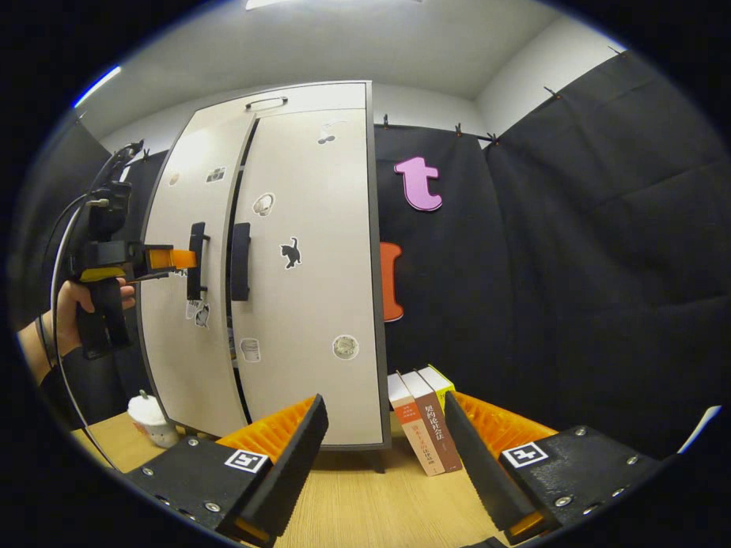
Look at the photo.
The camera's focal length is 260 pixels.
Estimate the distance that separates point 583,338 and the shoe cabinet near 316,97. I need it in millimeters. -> 1109 mm
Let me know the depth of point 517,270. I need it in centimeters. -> 85.9 cm
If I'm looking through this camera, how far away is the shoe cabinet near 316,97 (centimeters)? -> 47.8 cm
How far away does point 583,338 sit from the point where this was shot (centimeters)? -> 55.4 cm
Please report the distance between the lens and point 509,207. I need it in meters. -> 0.893 m
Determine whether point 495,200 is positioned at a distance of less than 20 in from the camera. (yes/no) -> no
